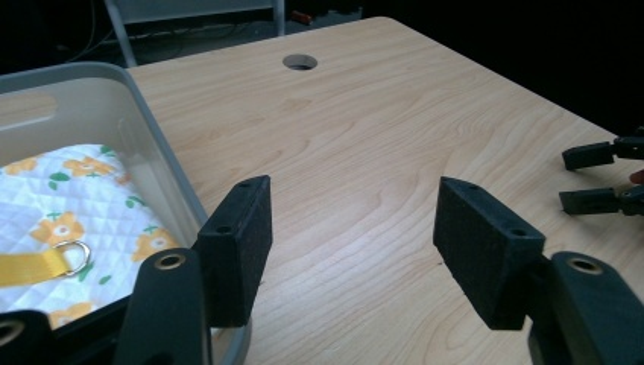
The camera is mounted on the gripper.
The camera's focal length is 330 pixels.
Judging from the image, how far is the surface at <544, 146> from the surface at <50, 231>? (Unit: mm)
Roughly 474 mm.
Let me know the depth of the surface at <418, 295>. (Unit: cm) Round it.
24 cm from the camera.
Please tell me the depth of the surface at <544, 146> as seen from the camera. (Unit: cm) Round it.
Roughly 38 cm from the viewpoint.
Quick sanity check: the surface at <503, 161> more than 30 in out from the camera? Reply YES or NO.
NO
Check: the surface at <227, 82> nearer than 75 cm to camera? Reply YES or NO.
YES
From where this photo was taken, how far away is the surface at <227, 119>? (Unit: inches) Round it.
Around 14 in.
